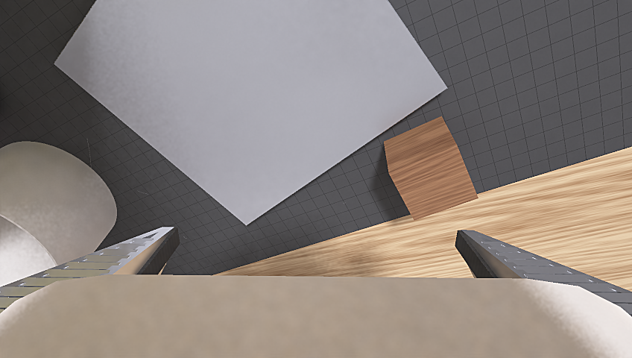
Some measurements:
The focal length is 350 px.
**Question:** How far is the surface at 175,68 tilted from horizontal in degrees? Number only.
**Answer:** 0

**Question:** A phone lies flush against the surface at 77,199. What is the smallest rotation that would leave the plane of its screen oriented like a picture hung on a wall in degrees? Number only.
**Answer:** 2

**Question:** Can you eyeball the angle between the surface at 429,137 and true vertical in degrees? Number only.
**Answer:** 0

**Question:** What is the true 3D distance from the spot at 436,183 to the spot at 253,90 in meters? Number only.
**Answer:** 0.119

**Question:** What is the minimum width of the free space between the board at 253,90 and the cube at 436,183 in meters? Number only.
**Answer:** 0.009

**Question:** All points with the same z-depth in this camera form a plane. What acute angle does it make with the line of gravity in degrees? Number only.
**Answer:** 56

